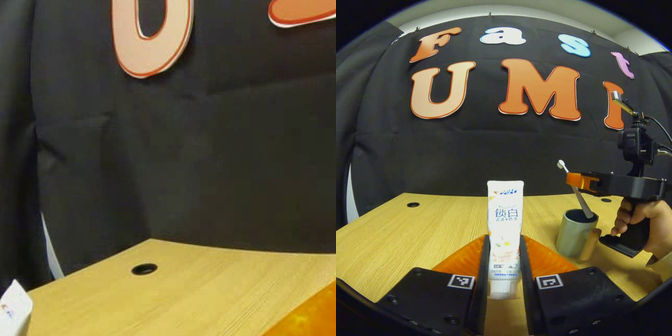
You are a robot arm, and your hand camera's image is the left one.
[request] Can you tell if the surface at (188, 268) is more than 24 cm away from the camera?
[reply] Yes.
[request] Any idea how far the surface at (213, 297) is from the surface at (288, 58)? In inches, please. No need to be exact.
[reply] ~15 in
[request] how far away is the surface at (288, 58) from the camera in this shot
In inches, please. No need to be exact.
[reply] It's roughly 16 in from the lens.
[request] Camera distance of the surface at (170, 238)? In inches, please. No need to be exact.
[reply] The surface at (170, 238) sits about 29 in away.
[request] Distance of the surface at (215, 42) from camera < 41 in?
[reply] Yes.
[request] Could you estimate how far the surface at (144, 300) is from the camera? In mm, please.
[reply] 501 mm, roughly.
